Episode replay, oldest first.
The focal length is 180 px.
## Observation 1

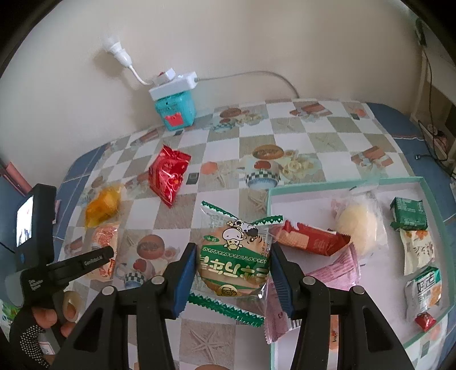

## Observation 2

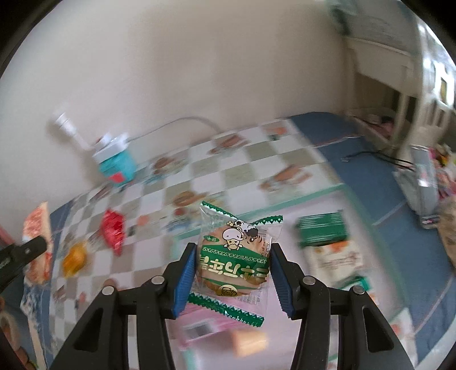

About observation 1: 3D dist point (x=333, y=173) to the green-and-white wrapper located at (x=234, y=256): 21.6 cm
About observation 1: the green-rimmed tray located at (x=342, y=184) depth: 19.5 cm
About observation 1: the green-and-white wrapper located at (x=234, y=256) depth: 10.6 cm
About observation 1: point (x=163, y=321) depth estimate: 5.4 cm
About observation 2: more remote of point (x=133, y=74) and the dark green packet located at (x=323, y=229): point (x=133, y=74)
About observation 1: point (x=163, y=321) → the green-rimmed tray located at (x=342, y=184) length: 23.3 cm
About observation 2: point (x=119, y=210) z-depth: 36.9 cm
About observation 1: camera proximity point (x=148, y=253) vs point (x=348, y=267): point (x=348, y=267)
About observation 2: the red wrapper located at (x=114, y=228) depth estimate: 28.7 cm
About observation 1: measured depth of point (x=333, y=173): 23.5 cm
